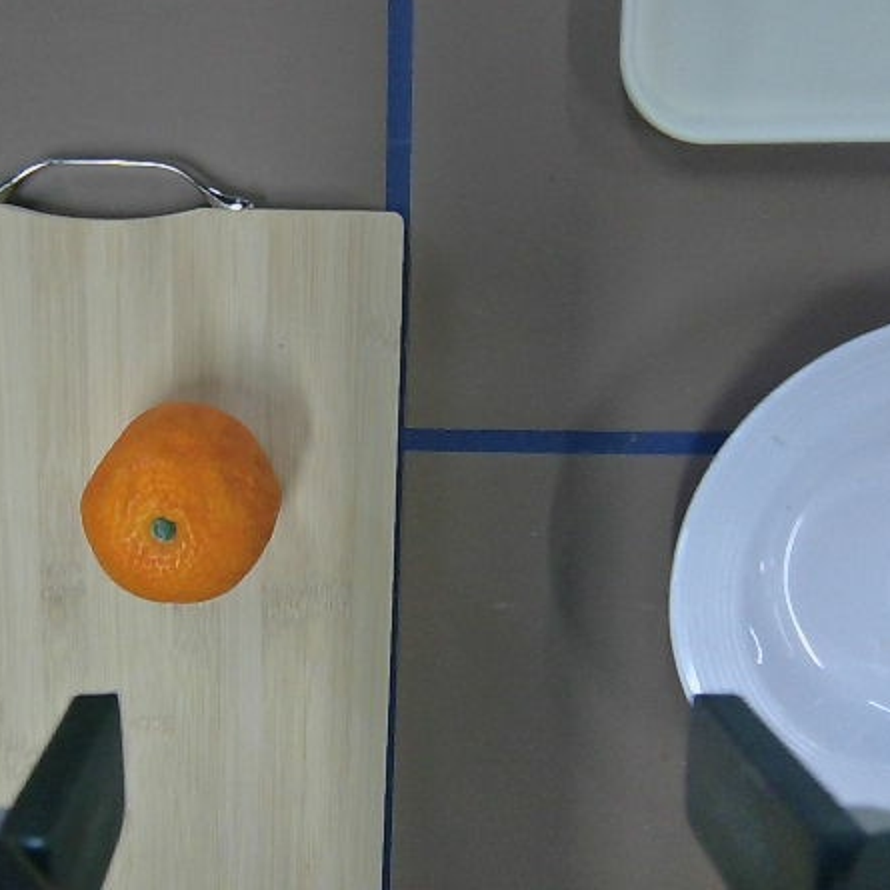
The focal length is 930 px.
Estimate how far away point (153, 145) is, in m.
0.37
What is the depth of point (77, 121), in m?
0.37
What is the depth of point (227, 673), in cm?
40.7
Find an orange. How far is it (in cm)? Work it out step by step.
Location: (179, 505)
Edges: (122, 586), (243, 425)
Apparent span = sqrt((243 - 122)**2 + (586 - 425)**2) = 201 px
Actual span ~ 7.4 cm
Depth = focal length * actual span / apparent span = 930 * 7.4 / 201 = 34.2 cm
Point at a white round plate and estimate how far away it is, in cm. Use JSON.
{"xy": [811, 551], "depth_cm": 38.4}
